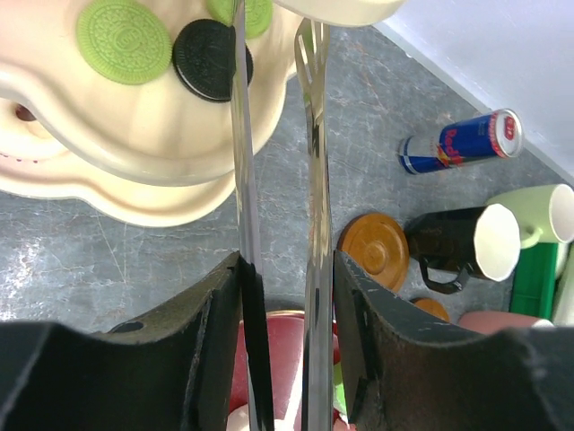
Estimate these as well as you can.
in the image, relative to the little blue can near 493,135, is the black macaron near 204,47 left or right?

Left.

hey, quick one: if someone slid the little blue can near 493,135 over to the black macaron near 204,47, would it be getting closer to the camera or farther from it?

Closer.

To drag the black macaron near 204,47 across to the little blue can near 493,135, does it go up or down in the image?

Down.

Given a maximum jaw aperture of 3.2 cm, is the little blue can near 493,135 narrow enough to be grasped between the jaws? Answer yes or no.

No.

